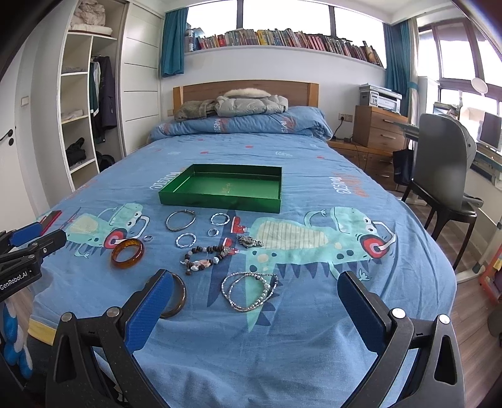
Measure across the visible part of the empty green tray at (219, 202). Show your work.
Physical size ≈ 31.4 cm
Edge pixels: (169, 182), (281, 190)
Size in pixels = √((281 - 169)² + (190 - 182)²) = 112 px
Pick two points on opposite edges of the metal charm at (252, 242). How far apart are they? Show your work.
Physical size ≈ 4.4 cm
Edge pixels: (237, 242), (262, 242)
Size in pixels = 262 - 237 = 25 px
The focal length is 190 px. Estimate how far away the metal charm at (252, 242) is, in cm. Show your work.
Distance = focal length · physical size / size in pixels = 190 · 4.4 / 25 = 33.4 cm
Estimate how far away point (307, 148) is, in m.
1.059
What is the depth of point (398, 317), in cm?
5.4
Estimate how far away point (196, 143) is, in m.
1.130
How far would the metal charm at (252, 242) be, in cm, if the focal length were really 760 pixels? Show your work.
Distance = focal length · physical size / size in pixels = 760 · 4.4 / 25 = 133.8 cm
